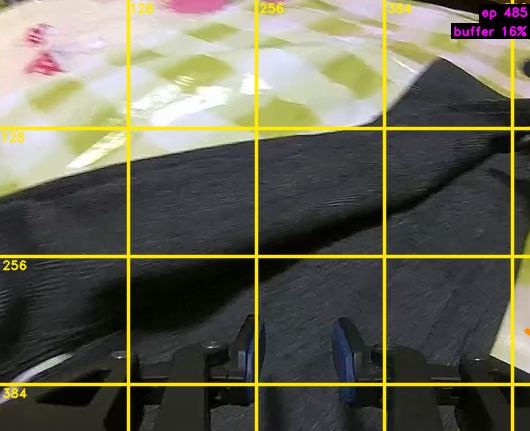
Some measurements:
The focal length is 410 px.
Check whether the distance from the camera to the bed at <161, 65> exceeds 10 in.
yes

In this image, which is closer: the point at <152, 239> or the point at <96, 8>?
The point at <152, 239> is closest.

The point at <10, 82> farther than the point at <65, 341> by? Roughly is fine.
It's 10 in deeper.

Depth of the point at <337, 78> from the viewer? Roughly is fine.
Maybe 15 in.

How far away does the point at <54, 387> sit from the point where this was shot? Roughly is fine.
3 in or so.

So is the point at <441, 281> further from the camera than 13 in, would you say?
no

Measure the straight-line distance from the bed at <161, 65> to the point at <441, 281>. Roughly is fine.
The distance is about 14 in.

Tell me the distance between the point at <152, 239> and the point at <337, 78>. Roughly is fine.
10 in

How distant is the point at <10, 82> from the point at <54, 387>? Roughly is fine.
Around 20 in.

